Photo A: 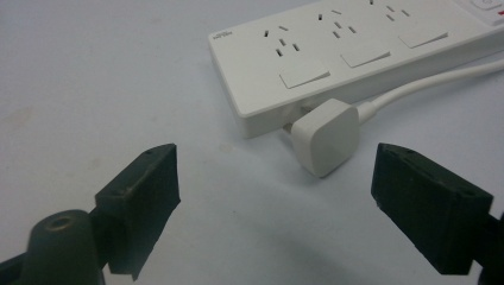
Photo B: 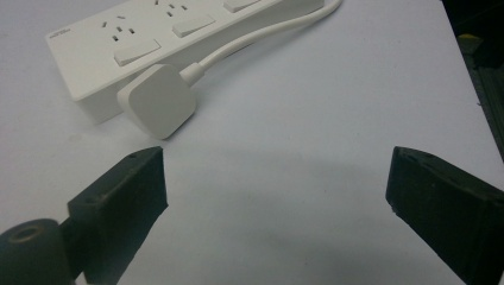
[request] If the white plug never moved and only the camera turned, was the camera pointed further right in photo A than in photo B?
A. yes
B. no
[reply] B.
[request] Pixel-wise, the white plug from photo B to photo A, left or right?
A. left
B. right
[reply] B.
